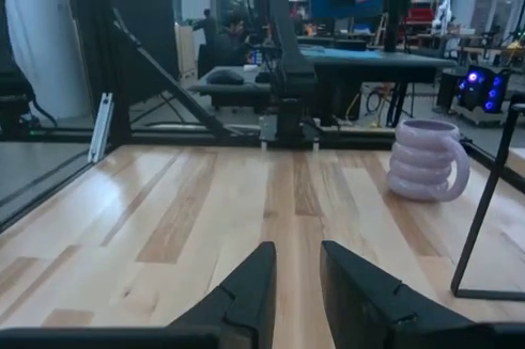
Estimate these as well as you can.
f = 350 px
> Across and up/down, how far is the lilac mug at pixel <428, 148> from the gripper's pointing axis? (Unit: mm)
Right: 211 mm / down: 52 mm
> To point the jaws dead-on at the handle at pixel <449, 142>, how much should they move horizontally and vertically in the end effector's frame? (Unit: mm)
Right: 231 mm / down: 40 mm
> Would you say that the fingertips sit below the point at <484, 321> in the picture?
No
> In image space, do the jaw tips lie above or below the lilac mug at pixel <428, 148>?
Below
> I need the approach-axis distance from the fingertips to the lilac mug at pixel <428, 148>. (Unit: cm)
37 cm
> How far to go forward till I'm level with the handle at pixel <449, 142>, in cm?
35 cm
